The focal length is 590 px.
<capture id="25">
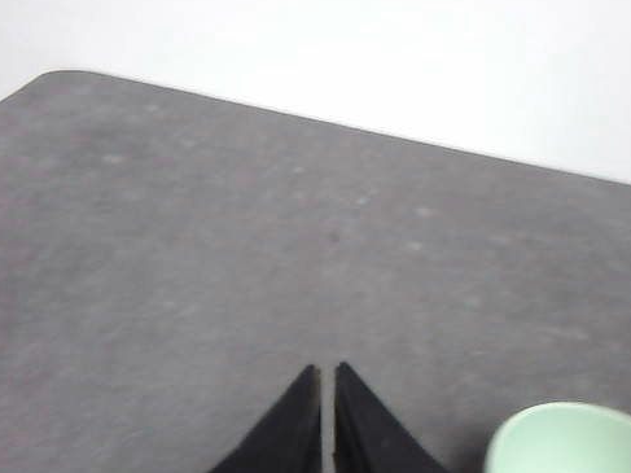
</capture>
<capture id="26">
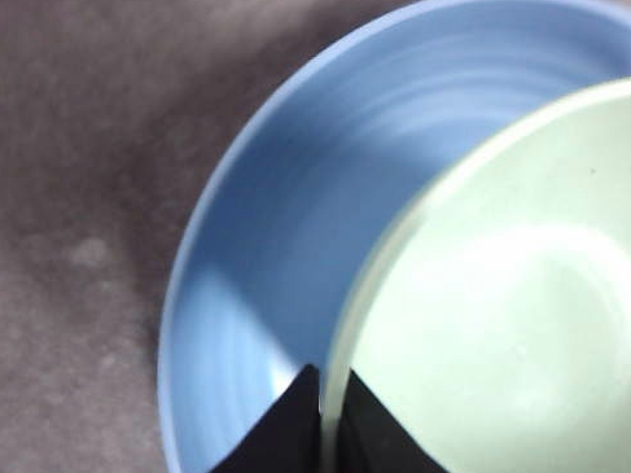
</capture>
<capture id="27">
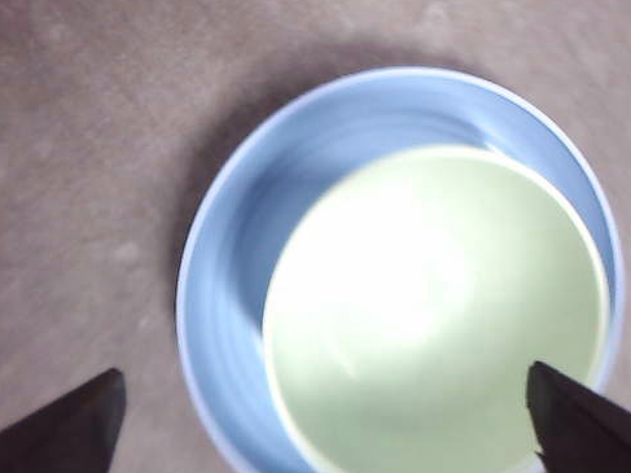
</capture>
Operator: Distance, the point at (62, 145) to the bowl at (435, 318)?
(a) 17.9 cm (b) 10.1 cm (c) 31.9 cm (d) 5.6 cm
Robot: a
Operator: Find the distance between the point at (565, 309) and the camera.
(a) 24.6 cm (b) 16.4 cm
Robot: a
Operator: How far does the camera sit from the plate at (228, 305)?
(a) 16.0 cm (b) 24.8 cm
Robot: b
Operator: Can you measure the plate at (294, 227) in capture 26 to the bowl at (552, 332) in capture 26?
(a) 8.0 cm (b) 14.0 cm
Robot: a
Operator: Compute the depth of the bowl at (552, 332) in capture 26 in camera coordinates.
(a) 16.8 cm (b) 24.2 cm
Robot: a
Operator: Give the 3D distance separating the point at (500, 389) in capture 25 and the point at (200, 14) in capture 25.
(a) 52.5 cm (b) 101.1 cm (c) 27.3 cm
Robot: a
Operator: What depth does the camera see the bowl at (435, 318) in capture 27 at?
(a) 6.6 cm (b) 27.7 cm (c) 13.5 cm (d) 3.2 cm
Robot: b
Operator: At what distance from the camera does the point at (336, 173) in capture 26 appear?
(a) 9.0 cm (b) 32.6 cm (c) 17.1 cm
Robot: c
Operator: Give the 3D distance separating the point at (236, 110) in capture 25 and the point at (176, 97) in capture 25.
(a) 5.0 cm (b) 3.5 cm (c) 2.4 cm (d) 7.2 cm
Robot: d
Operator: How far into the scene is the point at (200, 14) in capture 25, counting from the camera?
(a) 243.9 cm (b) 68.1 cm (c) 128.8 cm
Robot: b
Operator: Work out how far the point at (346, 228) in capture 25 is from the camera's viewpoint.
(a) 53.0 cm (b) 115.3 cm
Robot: a
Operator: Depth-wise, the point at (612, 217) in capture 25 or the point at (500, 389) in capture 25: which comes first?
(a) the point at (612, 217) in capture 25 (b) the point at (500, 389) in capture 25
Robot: b
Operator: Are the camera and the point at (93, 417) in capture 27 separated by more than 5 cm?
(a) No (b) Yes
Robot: b
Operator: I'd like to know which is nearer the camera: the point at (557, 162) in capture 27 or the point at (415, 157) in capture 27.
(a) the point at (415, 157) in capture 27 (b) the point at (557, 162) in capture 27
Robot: a
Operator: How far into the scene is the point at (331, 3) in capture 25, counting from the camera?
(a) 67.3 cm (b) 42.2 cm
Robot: a
